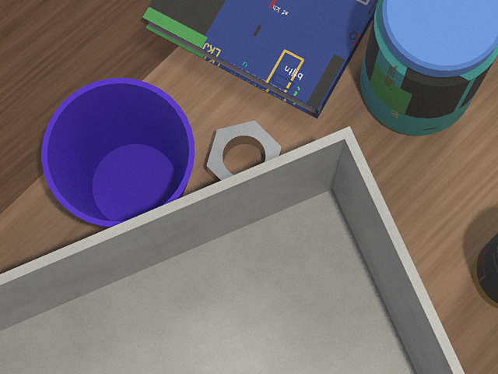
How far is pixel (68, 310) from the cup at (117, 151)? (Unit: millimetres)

97mm

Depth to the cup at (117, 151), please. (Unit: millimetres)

732mm

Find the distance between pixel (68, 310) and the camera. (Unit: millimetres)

714mm

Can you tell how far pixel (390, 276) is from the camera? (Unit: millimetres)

653mm

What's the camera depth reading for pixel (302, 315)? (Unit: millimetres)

711mm

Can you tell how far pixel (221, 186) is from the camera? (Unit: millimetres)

608mm

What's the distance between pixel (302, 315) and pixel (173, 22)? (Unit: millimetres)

187mm

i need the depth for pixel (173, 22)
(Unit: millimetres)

732mm

